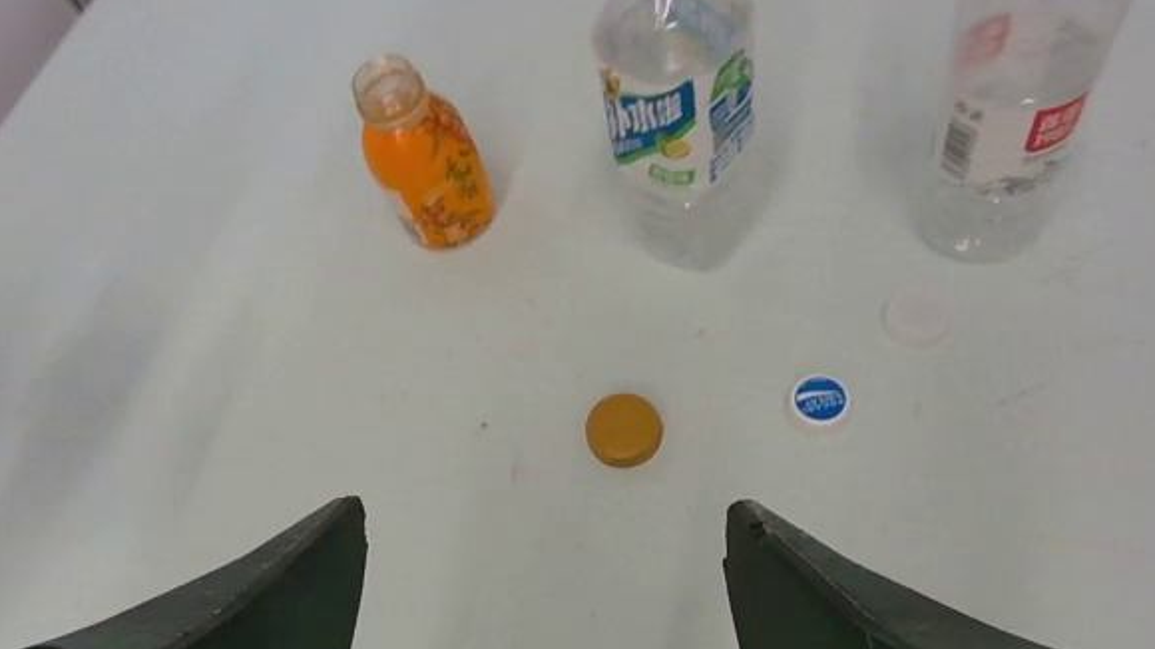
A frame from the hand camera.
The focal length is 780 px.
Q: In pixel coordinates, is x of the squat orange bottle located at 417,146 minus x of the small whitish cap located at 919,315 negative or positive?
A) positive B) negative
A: B) negative
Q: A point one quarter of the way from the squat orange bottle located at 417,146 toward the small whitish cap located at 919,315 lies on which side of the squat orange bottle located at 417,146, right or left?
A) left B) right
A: B) right
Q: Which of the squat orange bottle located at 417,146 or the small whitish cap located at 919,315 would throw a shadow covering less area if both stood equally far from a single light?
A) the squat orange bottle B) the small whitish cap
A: B) the small whitish cap
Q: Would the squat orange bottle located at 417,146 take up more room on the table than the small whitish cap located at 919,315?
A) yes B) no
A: A) yes
